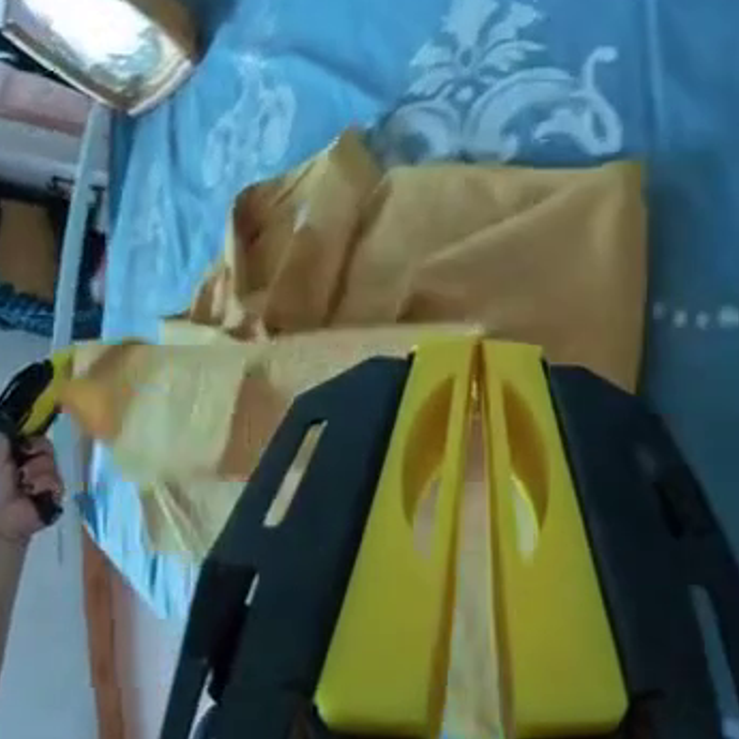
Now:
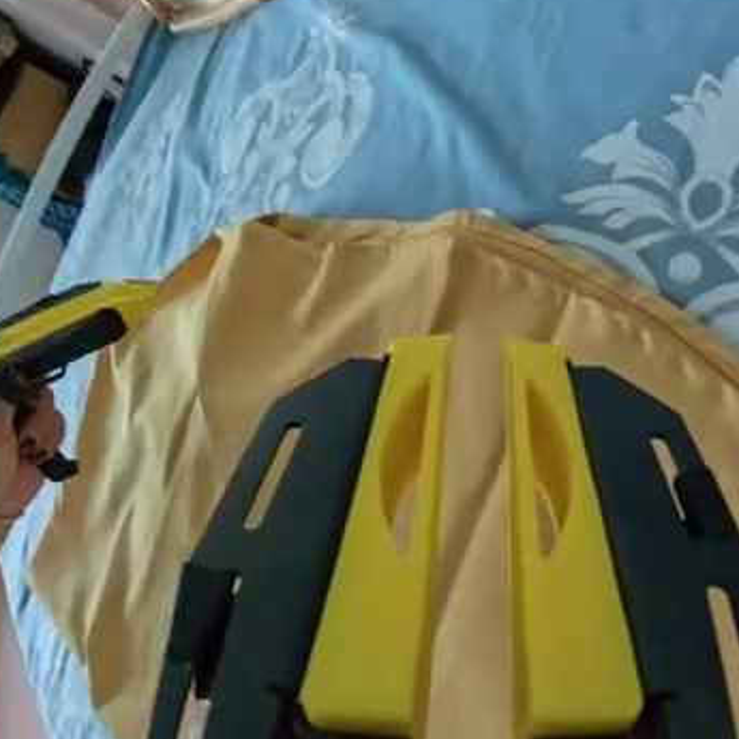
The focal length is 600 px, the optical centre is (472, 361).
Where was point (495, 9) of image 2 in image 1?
[346, 9]
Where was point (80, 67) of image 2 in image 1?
[50, 186]
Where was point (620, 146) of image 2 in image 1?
[424, 53]
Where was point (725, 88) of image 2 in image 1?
out of view
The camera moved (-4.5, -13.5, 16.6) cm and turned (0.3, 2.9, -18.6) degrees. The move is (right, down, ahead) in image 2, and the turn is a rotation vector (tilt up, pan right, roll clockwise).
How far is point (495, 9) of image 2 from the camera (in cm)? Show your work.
Same point in image 1: (346, 9)
Lens distortion: too large to triangulate
Depth ~ 32.2 cm
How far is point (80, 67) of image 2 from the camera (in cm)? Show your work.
Same point in image 1: (50, 186)
Lens distortion: too large to triangulate
Depth ~ 170.7 cm
